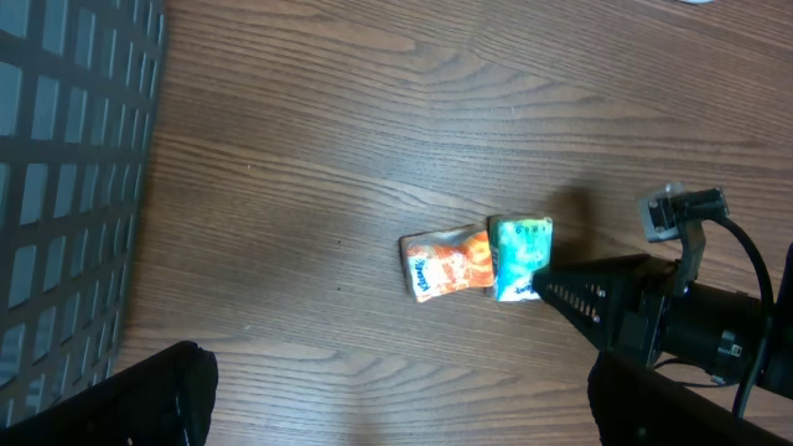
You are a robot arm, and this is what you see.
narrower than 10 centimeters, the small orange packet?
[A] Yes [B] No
A
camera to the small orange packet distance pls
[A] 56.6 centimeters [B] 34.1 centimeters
B
